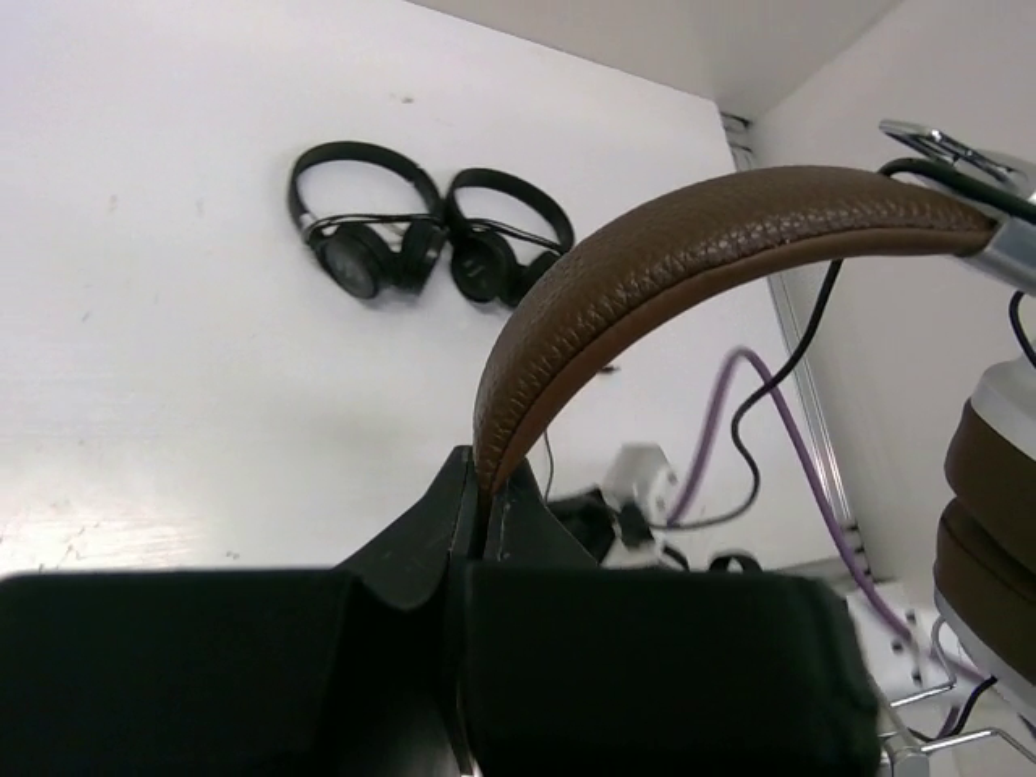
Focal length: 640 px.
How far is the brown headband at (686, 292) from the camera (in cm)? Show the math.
Physical span ≈ 7.7 cm
Endpoints: (477, 403), (898, 181)
Span in the image = √((898 − 477)² + (403 − 181)²) = 476 px
Distance from the camera = focal length × physical span ÷ span in the image = 640 × 7.7 ÷ 476 = 10.4 cm
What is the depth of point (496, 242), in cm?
60.3
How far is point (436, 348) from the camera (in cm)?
61.2
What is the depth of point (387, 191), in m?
0.640
